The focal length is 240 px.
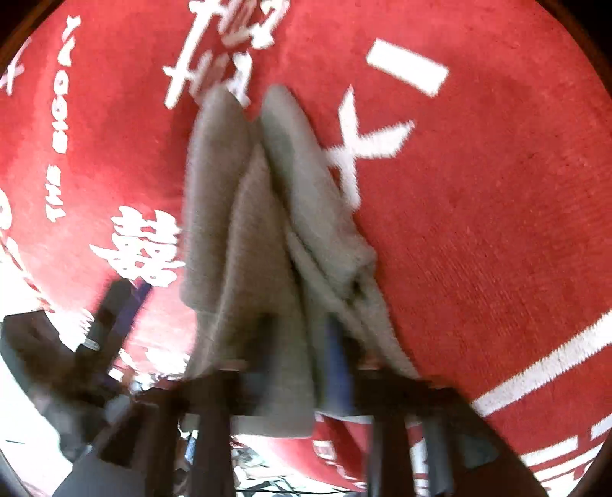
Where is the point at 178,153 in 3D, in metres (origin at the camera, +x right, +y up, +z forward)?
(-0.170, 0.149, 0.274)

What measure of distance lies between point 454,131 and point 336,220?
70 mm

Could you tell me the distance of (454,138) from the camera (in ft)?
0.230

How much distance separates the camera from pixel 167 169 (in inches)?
11.24

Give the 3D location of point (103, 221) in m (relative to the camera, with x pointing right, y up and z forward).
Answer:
(-0.347, 0.069, 0.304)

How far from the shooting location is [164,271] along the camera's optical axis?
1.480 feet

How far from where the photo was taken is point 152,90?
0.185m

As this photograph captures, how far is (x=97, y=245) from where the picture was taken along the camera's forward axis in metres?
0.334

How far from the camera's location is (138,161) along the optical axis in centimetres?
25.6

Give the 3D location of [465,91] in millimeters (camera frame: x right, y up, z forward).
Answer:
(67, 69, 59)

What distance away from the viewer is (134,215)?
323mm

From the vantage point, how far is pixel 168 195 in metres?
0.320

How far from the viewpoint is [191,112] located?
23.6 centimetres
